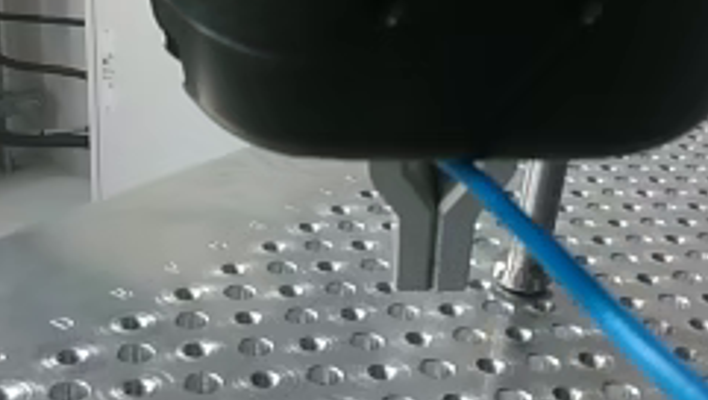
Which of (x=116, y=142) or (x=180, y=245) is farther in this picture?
(x=116, y=142)

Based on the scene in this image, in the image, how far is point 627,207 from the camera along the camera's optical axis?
33.8cm

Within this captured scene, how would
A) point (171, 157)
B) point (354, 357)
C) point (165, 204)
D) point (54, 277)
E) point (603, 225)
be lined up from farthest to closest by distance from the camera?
point (171, 157) > point (603, 225) > point (165, 204) > point (54, 277) > point (354, 357)

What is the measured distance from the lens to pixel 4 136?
1993 millimetres

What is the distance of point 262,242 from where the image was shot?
27.4 cm

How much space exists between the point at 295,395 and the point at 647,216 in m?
0.18

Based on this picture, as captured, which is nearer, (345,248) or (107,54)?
(345,248)

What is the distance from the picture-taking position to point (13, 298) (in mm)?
227

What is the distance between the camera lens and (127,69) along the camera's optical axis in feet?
5.28

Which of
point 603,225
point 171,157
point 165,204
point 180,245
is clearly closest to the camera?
point 180,245

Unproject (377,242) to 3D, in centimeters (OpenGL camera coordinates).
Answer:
(0.7, -1.4, -28.2)

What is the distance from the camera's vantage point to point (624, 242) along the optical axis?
30.2cm

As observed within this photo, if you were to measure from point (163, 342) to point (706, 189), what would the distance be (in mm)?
243

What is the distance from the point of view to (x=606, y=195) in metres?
0.34

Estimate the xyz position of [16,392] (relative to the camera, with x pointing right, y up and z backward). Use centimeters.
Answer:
(-7.2, -4.1, -19.2)

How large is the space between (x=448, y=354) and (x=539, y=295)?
49mm

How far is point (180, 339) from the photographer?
0.22 metres

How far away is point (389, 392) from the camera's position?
0.20m

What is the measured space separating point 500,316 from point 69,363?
11.3 cm

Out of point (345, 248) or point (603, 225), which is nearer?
point (345, 248)

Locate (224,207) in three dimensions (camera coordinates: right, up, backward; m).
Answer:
(-0.043, -0.002, -0.297)

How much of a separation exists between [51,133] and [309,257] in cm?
188.0

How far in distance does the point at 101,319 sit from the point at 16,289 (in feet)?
0.09
